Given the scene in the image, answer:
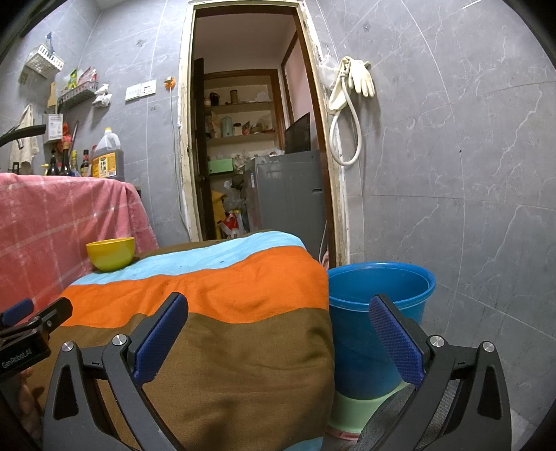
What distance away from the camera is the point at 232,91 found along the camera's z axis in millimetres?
2026

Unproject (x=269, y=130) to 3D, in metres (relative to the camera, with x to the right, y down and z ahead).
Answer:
(-0.090, -1.037, 2.197)

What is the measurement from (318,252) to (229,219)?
0.832m

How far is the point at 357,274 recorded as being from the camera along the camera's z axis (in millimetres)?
534

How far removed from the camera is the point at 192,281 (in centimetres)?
28.5

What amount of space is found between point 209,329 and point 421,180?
781 mm

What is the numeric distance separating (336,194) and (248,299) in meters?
0.913

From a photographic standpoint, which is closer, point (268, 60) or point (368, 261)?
point (368, 261)

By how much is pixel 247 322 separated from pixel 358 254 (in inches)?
38.86

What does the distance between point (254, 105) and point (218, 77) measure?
562 mm

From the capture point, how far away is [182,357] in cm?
14.6

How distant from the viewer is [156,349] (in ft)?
0.221

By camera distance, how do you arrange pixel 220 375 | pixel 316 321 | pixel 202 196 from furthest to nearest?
pixel 202 196
pixel 316 321
pixel 220 375

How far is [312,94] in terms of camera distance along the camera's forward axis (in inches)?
42.01

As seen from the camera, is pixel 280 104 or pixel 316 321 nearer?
pixel 316 321

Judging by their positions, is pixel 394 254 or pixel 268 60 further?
pixel 268 60

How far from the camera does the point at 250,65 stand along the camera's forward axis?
6.381 ft

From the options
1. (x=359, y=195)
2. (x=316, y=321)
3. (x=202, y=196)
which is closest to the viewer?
(x=316, y=321)

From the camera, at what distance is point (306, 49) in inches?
38.23

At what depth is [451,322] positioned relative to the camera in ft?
1.681

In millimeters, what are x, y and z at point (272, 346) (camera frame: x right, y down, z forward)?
(-5, 122, 194)

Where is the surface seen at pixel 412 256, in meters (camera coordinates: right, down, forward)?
(0.532, 0.119, 0.731)

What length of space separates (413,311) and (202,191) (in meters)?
1.681
